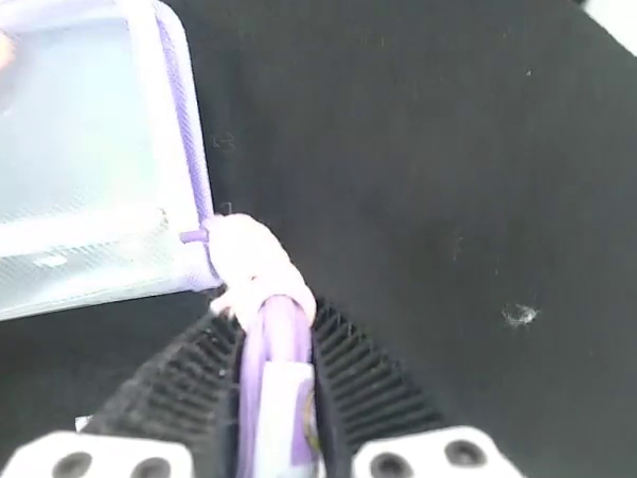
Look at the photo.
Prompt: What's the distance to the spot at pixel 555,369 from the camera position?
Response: About 0.283 m

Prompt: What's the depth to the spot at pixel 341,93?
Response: About 0.255 m

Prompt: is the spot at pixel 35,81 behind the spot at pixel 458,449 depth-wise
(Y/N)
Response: Y

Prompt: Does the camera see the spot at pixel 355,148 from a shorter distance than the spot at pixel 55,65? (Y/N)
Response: N

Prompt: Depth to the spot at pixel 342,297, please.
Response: About 0.255 m

